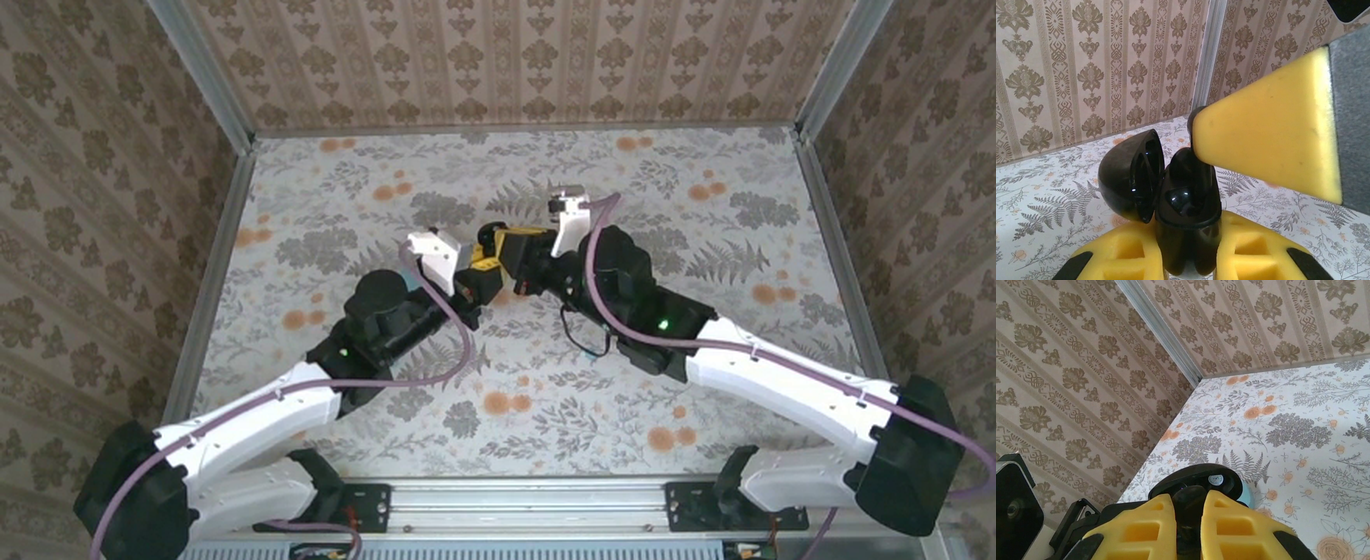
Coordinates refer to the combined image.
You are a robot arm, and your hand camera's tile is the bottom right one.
Depth to the earbud at <1191, 504>, please. Give it in cm. Answer: Approximately 9.2cm
Depth to the point at <1190, 545>, please. Give it in cm. Answer: Approximately 9.9cm
Depth to the point at <1196, 317>, please. Give it in cm. Answer: Approximately 68.1cm
Depth to the point at <1231, 374>, please. Give it in cm. Answer: Approximately 75.9cm
